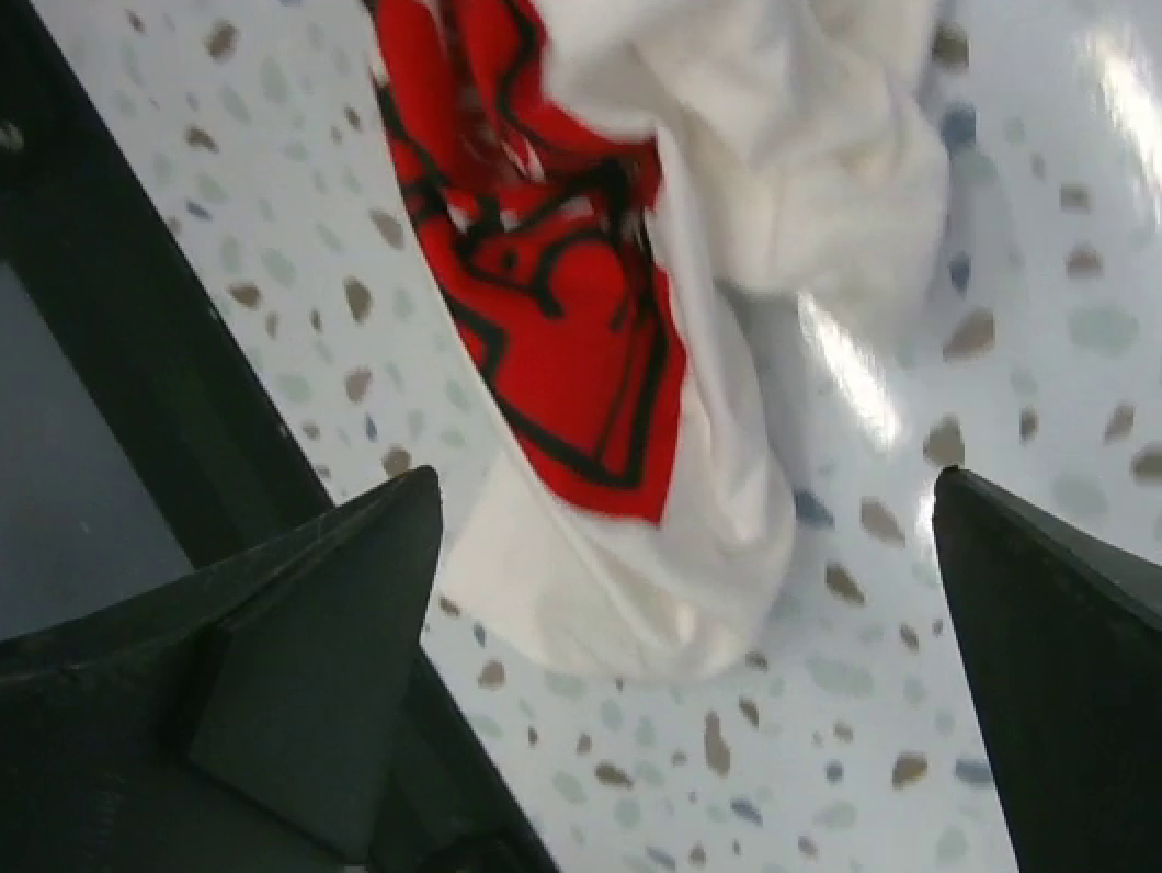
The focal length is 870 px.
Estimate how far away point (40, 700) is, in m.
0.058
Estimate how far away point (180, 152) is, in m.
0.404
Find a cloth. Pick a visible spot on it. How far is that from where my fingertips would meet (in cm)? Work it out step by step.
Where the fingertips would meet: at (684, 490), depth ≈ 14.9 cm
Cloth: at (654, 53), depth ≈ 24.1 cm
Ahead = object depth - fingertip depth = 24.1 - 14.9 = 9.2 cm
Right of the fingertips ≈ -0.9 cm
Down from the fingertips ≈ -11.1 cm
Straight-line distance = √(ahead² + right² + down²) = √(9.2² + (-0.9)² + (-11.1)²) = 14.4 cm
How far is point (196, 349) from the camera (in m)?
0.430
